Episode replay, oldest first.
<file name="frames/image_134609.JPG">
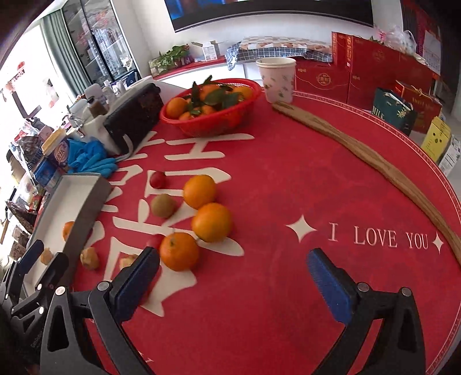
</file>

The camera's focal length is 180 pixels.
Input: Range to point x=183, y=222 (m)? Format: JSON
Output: {"estimate_m": 0.182}
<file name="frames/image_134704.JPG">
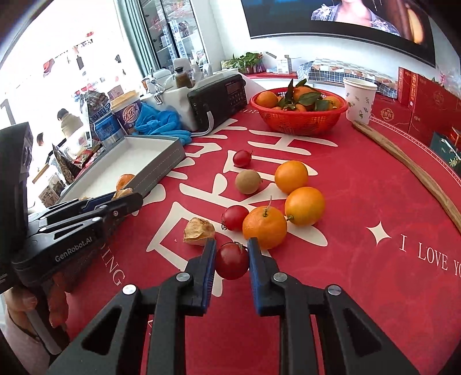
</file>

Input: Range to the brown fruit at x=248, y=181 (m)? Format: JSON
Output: {"estimate_m": 0.175}
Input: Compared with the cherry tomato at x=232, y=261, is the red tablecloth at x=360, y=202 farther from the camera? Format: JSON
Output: {"estimate": true}
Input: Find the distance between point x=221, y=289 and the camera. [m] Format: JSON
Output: {"estimate_m": 0.125}
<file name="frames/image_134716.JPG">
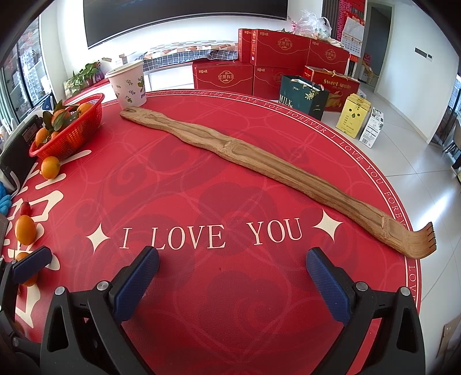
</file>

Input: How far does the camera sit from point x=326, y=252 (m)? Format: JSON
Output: {"estimate_m": 0.111}
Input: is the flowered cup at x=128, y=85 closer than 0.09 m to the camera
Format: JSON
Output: {"estimate": false}
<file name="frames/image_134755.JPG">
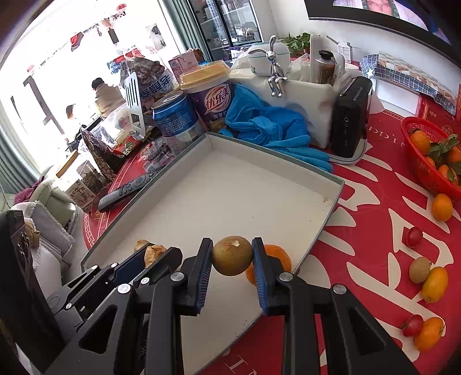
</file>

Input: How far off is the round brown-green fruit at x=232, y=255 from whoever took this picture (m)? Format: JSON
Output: {"estimate_m": 0.103}
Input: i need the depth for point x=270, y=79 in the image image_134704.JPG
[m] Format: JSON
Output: {"estimate_m": 1.336}
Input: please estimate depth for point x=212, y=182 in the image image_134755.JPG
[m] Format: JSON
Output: {"estimate_m": 0.235}
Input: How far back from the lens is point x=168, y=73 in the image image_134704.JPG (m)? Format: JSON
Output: {"estimate_m": 0.295}
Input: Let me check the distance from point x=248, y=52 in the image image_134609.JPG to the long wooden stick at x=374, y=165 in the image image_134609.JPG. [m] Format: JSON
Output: {"estimate_m": 1.364}
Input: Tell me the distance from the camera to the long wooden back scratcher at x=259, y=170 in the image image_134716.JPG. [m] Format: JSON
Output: {"estimate_m": 0.152}
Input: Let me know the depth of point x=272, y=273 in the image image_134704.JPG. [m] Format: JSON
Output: {"estimate_m": 0.083}
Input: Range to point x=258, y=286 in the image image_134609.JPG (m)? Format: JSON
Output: {"estimate_m": 0.131}
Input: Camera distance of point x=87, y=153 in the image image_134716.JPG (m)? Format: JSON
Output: {"estimate_m": 0.184}
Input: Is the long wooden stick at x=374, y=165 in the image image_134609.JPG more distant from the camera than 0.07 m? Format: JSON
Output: {"estimate": true}
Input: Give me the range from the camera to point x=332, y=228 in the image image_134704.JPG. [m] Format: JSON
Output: {"estimate_m": 0.139}
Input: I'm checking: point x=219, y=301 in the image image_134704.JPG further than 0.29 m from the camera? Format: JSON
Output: {"estimate": false}
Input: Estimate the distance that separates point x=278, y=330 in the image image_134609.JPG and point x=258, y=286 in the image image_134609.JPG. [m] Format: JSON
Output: {"estimate_m": 0.042}
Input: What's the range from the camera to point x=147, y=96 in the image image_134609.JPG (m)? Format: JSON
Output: {"estimate_m": 0.297}
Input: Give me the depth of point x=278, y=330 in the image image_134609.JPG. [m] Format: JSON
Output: {"estimate_m": 0.106}
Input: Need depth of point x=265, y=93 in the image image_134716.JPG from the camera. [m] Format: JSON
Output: {"estimate_m": 1.115}
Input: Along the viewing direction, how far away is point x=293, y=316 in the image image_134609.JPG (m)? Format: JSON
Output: {"estimate_m": 0.110}
